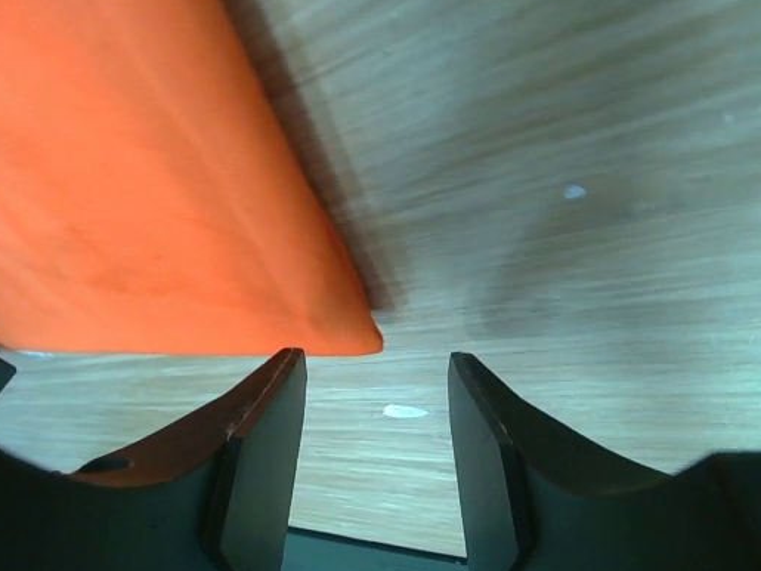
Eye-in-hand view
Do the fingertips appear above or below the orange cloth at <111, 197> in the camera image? below
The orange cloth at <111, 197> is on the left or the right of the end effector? left
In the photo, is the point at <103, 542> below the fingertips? yes
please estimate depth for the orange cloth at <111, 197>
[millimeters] ~167 millimeters
